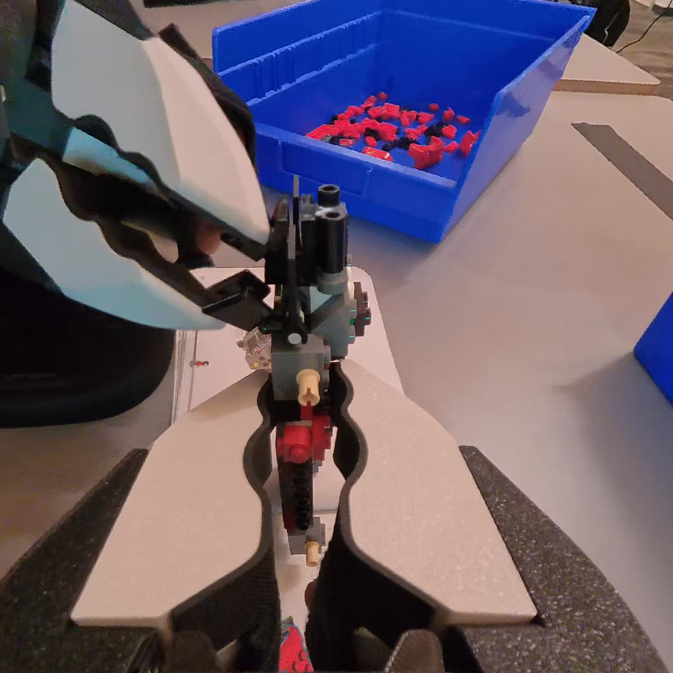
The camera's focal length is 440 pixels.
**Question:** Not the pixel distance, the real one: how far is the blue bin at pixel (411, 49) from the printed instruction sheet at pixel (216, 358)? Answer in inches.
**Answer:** 17.9 in.

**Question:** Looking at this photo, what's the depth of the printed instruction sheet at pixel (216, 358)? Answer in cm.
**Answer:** 26.0 cm.

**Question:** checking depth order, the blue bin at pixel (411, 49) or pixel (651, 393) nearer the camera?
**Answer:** Pixel (651, 393).

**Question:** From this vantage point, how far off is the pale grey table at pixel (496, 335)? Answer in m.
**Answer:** 0.309 m.

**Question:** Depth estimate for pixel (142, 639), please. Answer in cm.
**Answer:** 5.3 cm.

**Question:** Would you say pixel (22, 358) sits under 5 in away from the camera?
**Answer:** Nope.

